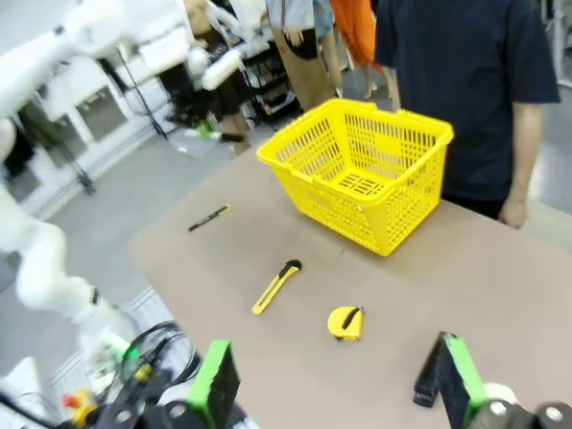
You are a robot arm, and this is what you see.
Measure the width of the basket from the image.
Approximately 37.0 cm
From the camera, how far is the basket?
Approximately 96.0 cm
